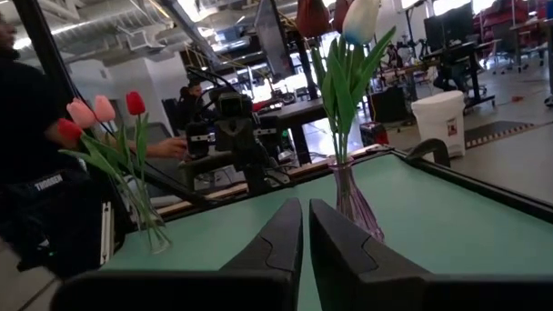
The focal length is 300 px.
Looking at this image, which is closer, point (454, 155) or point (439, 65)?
point (454, 155)

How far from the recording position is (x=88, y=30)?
4280 millimetres

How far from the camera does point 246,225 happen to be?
2.019 feet

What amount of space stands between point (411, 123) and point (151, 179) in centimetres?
437.7

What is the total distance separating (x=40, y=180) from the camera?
76.3 centimetres

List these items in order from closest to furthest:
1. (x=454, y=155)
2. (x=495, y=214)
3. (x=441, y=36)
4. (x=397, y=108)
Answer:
(x=495, y=214) → (x=454, y=155) → (x=441, y=36) → (x=397, y=108)

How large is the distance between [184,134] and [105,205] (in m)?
0.30

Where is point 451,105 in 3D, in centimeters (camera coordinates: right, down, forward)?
(157.8, -45.4, 264.3)

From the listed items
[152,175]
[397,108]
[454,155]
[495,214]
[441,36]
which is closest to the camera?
[495,214]

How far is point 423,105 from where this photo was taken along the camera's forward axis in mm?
2736

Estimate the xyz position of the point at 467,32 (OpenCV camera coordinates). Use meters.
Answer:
(2.564, -1.657, 3.944)

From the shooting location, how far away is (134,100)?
57.3cm

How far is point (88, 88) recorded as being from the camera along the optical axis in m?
4.85

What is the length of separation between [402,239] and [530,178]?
232.2 centimetres

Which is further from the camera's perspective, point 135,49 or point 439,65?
point 135,49

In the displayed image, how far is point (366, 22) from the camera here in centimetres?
27.5

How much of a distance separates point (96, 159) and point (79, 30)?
4.74 meters

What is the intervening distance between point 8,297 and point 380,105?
198.01 inches

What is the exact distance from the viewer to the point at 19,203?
733 mm

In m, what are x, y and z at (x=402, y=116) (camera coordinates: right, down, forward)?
(2.034, -0.622, 4.755)

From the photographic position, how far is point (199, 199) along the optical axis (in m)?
0.76

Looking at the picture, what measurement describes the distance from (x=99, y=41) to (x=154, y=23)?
94.4 cm
